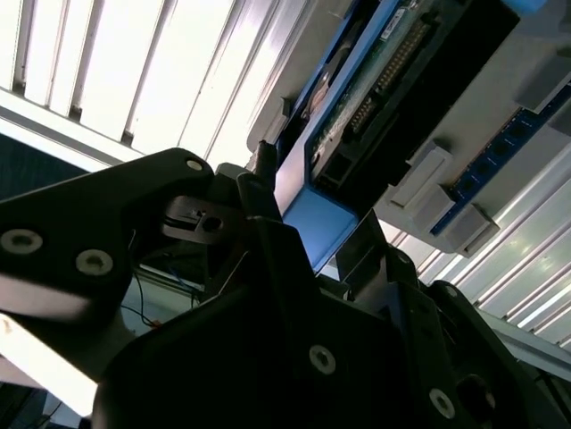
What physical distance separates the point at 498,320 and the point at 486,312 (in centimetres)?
1.9

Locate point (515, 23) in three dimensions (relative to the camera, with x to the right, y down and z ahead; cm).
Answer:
(5.8, -4.8, 8.8)

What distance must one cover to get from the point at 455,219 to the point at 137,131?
260 millimetres

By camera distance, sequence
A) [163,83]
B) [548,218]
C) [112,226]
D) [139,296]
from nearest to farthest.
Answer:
[112,226] < [163,83] < [548,218] < [139,296]

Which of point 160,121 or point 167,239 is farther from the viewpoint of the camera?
point 160,121

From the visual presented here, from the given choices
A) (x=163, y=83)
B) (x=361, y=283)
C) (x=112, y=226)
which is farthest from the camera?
(x=163, y=83)

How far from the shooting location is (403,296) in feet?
0.305

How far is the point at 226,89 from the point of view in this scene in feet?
0.813

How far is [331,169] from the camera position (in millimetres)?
111

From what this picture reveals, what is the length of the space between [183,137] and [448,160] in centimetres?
19.6

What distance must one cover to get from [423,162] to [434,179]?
0.017 meters

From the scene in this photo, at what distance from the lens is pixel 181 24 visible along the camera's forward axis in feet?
0.743

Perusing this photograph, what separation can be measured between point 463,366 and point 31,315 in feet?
0.329

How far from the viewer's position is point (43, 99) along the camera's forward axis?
0.831 feet

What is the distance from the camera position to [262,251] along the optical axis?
0.273 feet

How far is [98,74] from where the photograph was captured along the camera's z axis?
0.244 metres

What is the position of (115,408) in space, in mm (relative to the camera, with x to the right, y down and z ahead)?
(-24, 28, 50)

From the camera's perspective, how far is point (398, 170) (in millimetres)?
111

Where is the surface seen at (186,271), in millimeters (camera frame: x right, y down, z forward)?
(-328, 198, 1187)

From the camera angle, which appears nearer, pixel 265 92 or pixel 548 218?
pixel 265 92

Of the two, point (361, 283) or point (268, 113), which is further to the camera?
point (268, 113)

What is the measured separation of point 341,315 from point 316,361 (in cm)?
2.3

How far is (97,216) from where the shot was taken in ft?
0.241
